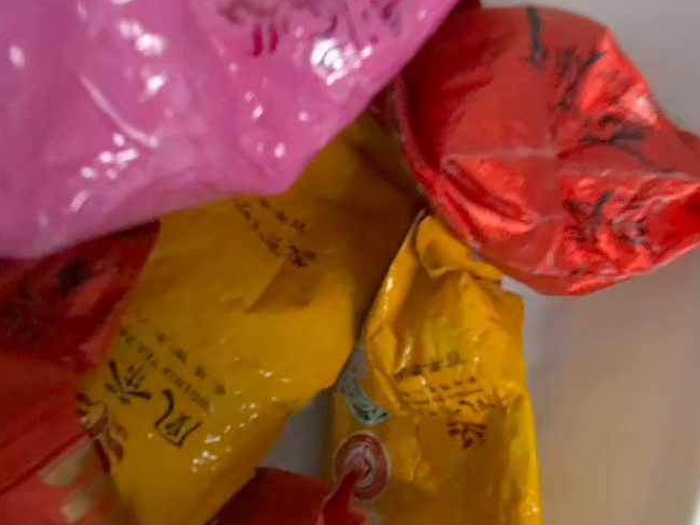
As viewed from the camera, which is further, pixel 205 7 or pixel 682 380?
pixel 682 380

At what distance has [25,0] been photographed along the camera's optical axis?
0.236 ft

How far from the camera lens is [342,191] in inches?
6.23

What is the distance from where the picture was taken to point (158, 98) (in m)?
0.09

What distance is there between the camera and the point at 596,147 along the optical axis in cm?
14.5

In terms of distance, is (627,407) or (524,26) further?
(627,407)

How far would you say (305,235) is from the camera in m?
0.15

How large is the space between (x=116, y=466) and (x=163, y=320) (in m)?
0.03

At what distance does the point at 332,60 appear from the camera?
0.330 feet

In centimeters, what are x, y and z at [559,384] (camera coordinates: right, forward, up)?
(5.1, 17.6, -2.9)

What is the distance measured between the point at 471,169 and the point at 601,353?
7.5 centimetres

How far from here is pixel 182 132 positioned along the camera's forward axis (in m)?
0.09

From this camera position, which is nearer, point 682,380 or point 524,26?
point 524,26

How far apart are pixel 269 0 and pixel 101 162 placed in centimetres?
3.0

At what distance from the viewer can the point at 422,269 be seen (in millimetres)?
140

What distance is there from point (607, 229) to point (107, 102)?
98mm

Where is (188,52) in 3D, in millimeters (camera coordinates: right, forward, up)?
(-18, 87, 21)

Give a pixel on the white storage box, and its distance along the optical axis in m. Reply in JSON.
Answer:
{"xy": [697, 276], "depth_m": 0.152}
